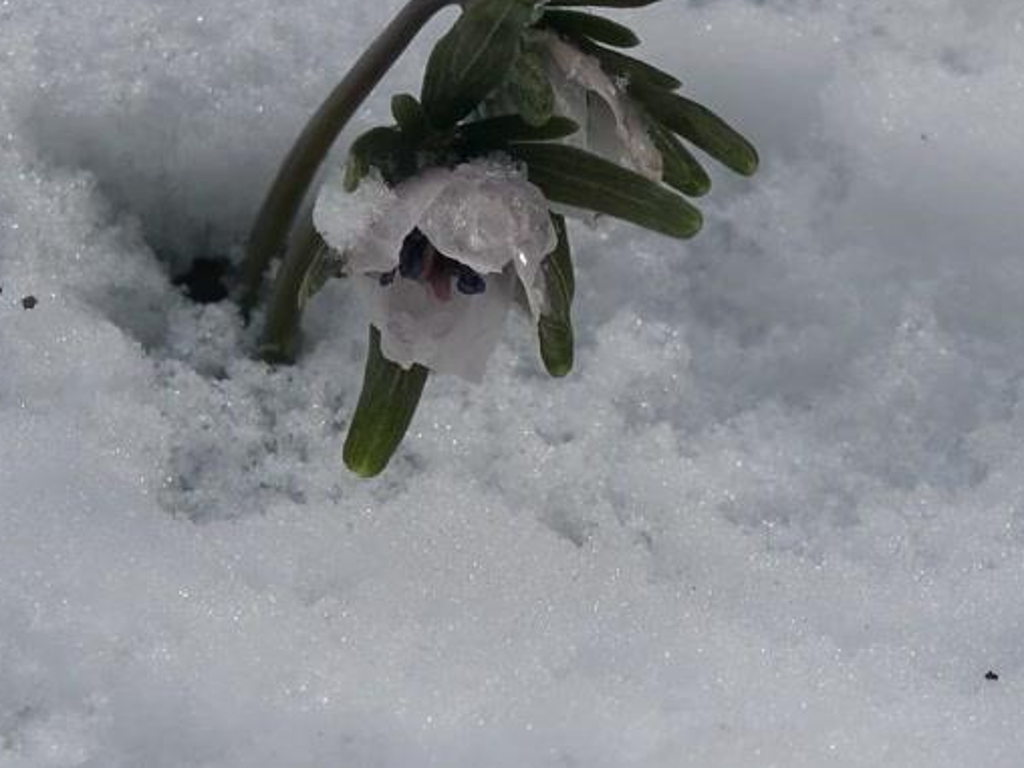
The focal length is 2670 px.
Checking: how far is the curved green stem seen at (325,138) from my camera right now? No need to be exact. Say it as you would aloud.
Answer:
twenty-two centimetres
